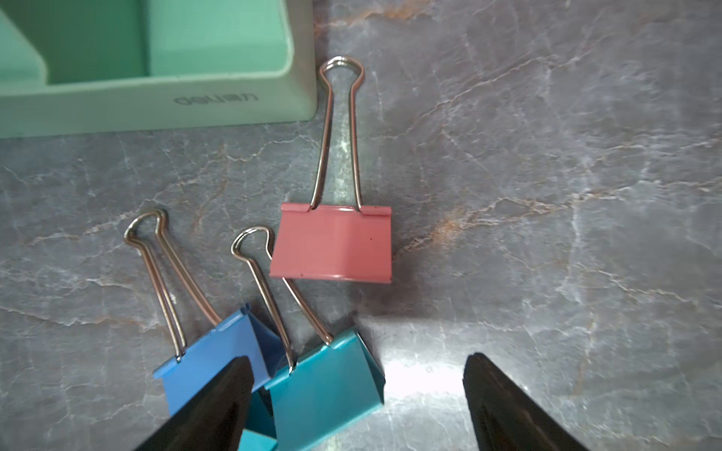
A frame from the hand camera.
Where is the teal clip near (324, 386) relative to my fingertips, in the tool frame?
left by 0.016 m, down by 0.027 m and forward by 0.010 m

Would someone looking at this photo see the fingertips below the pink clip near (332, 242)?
yes

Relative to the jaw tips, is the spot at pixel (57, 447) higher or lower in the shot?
lower

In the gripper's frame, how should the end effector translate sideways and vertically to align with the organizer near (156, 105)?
left by 0.078 m and up by 0.082 m

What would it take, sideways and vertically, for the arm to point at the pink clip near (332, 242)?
left by 0.011 m and up by 0.032 m

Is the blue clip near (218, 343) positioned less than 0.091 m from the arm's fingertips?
yes

